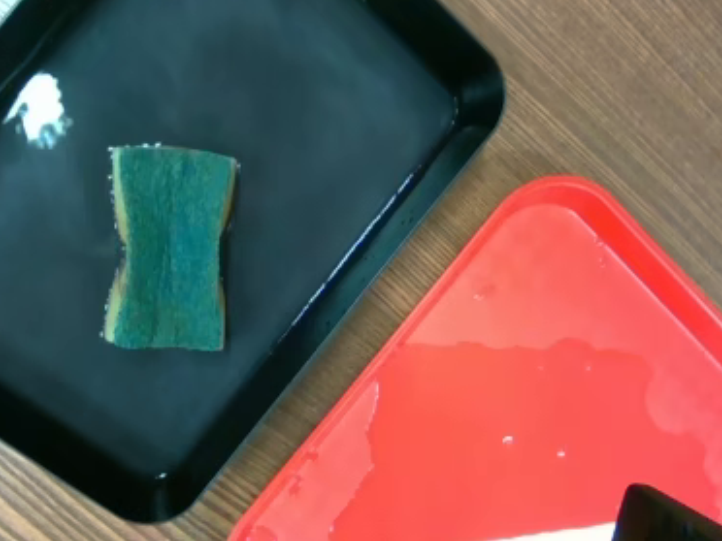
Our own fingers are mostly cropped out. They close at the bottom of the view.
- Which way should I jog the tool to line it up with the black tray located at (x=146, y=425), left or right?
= left
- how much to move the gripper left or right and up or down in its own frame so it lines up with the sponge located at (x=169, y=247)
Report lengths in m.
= 0.059 left / 0.032 down
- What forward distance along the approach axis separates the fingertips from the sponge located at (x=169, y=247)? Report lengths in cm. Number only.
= 19.2
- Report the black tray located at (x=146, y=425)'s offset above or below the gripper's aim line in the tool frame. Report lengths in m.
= 0.125 down
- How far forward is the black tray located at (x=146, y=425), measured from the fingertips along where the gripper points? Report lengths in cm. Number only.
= 18.4
